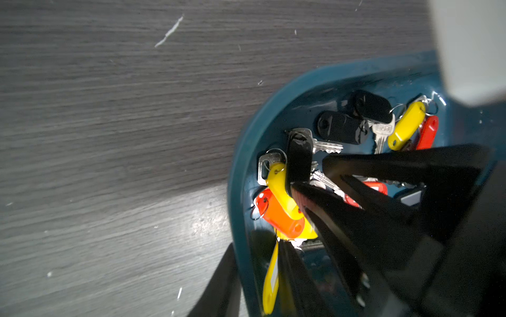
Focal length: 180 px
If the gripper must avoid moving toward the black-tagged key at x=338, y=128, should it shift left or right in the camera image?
Left
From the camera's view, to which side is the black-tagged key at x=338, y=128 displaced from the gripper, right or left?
Right
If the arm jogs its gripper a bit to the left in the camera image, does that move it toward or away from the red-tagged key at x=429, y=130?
Away from
